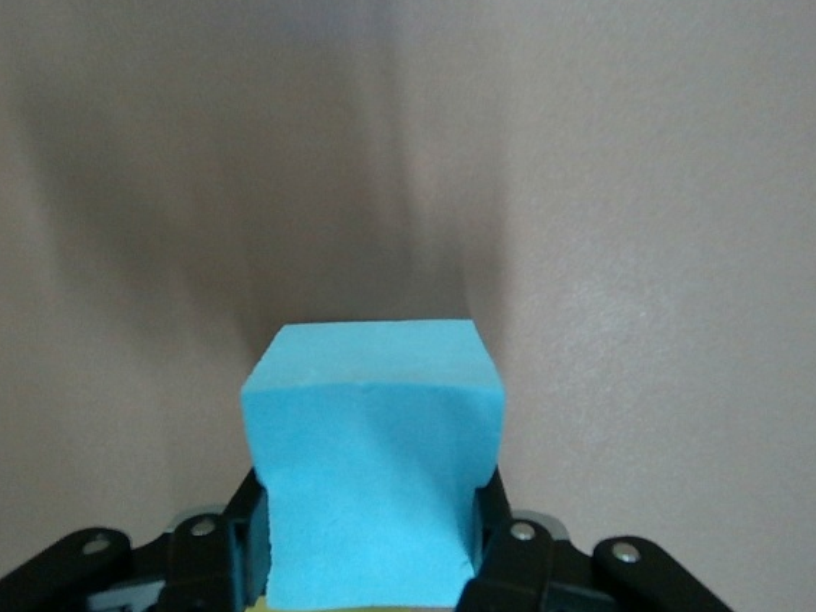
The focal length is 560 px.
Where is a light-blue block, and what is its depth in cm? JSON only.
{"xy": [374, 417], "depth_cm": 12.8}
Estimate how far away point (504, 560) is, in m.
0.105
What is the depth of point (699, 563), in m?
0.198
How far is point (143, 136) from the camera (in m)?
0.174
